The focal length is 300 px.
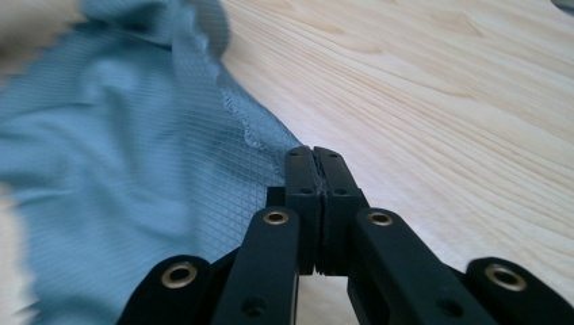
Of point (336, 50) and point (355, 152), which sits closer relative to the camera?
point (355, 152)

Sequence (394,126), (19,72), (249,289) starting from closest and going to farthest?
(249,289), (394,126), (19,72)

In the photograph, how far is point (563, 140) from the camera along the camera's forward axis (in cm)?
16.4

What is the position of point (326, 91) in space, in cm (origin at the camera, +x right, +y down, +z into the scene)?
(2.5, -4.4, 18.5)

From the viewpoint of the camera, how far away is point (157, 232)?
131mm

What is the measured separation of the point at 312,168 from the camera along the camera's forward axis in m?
0.10

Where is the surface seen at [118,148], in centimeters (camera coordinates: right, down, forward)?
(-9.4, -0.8, 16.3)

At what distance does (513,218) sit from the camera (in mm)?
141

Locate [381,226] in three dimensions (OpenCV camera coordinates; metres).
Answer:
(0.022, 0.015, 0.069)

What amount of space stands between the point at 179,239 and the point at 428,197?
121 millimetres

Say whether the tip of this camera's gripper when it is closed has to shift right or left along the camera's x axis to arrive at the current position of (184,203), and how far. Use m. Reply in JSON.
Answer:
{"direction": "left", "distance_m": 0.057}

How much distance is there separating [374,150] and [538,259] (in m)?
0.09

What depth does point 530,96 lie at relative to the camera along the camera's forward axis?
0.592 ft

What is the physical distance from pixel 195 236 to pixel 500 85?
0.659ft

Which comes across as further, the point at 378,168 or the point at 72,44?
the point at 72,44

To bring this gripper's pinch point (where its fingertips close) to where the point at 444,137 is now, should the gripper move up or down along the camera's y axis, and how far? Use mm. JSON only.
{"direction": "up", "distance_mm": 21}

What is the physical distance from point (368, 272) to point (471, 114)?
0.15 metres

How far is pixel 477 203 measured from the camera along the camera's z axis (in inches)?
5.72

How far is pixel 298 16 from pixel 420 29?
0.297 ft

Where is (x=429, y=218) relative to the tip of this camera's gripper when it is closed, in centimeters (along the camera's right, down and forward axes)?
(6.0, 2.1, 2.9)

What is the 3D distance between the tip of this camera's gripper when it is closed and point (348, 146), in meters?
0.06

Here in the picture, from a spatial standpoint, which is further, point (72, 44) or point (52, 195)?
point (72, 44)

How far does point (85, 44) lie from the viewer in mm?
209

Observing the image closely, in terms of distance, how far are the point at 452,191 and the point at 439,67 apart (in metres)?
0.09

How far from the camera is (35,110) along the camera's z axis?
0.587 feet

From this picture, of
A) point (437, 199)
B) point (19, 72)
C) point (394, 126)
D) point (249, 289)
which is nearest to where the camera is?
point (249, 289)

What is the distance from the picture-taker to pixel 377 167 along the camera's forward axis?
15.7 cm
